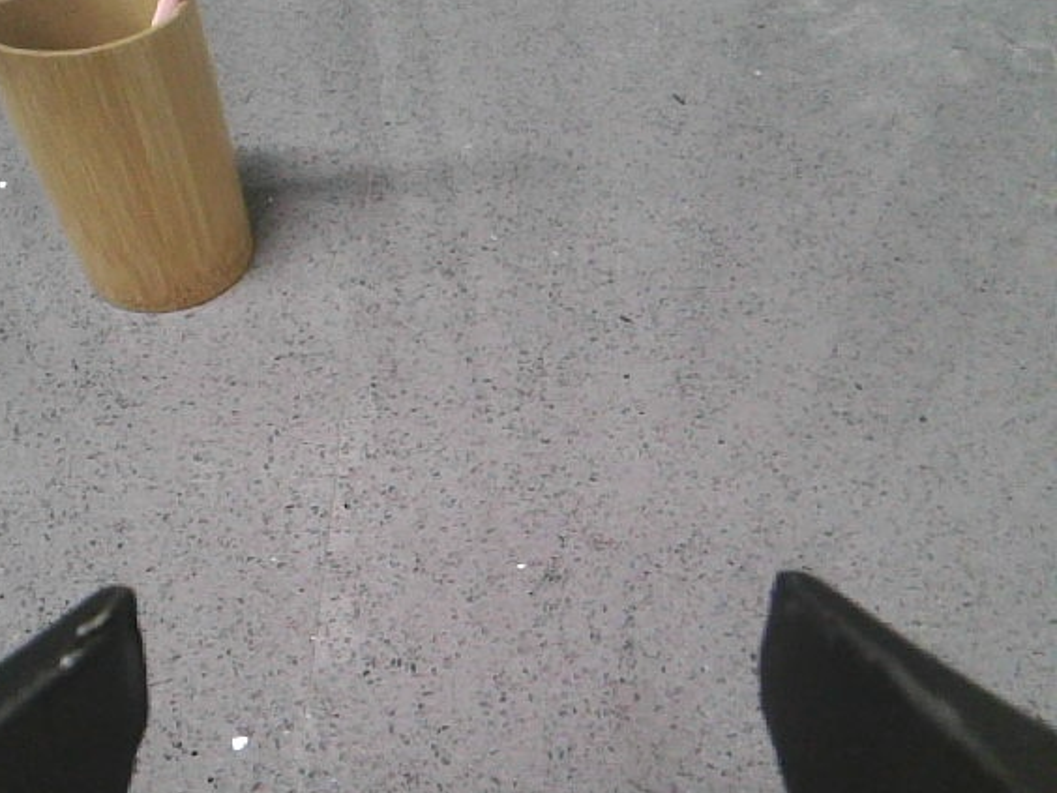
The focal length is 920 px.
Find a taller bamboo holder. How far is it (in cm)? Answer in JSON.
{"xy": [109, 98], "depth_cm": 33.2}
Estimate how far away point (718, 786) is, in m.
0.287
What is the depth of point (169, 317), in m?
0.418
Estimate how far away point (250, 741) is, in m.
0.299
